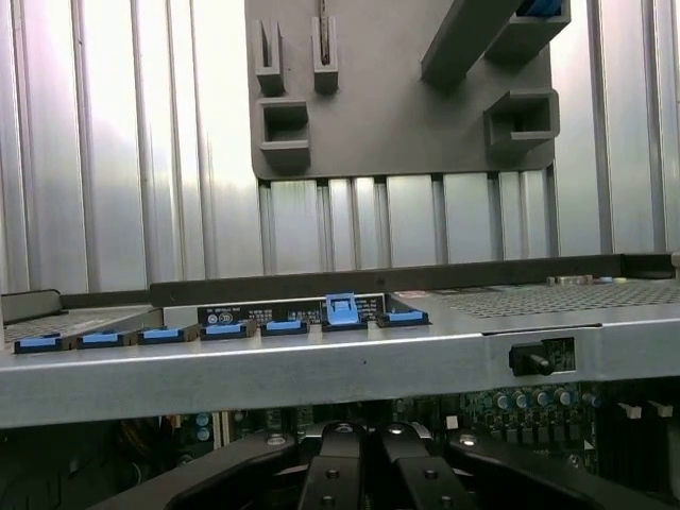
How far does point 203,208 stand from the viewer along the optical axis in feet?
0.925

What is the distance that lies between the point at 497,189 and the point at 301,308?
16.0cm

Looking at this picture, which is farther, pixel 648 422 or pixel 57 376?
pixel 648 422

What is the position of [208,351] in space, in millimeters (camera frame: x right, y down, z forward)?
(-37, 26, 119)

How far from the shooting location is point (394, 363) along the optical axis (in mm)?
118

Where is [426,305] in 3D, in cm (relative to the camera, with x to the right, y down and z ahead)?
(4.1, 2.1, 19.7)

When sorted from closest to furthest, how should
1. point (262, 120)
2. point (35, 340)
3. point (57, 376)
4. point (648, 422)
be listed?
point (57, 376) → point (35, 340) → point (262, 120) → point (648, 422)

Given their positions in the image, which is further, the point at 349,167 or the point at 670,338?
the point at 349,167

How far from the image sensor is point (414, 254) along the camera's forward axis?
288 millimetres

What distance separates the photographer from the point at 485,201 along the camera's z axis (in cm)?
29.2

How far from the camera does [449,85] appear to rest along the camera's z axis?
285 millimetres

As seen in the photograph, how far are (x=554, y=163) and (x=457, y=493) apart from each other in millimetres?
276

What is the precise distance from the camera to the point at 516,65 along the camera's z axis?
0.944 ft

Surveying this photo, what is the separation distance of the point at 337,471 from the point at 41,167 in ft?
0.975

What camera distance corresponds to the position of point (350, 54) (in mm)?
283

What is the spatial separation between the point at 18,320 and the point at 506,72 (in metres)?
0.341

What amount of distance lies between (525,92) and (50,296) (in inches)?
12.54

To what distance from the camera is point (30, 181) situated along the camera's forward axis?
0.910 ft

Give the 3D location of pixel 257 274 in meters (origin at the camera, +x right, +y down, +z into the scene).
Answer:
(-0.055, 0.010, 0.282)

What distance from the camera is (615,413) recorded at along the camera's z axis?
0.268m

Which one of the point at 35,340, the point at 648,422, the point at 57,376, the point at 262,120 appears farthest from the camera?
the point at 648,422

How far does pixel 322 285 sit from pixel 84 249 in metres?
0.162
